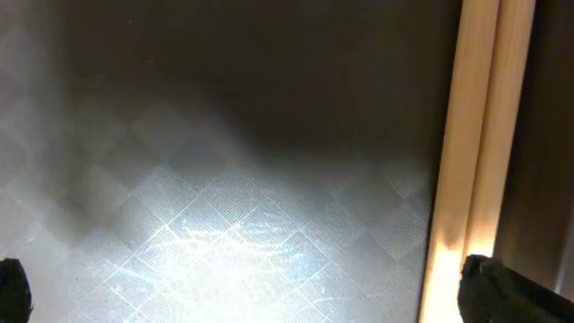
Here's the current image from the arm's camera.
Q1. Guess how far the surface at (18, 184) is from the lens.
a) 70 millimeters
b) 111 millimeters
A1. b

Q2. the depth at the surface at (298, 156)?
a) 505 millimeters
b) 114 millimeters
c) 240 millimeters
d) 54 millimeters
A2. b

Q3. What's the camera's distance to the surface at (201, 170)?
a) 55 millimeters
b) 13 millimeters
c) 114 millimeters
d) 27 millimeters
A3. c

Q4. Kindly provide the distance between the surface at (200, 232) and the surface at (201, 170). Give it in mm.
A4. 18 millimeters

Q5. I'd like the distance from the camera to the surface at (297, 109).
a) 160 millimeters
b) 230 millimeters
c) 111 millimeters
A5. c

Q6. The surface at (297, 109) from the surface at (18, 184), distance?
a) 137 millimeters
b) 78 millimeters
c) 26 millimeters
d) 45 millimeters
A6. b

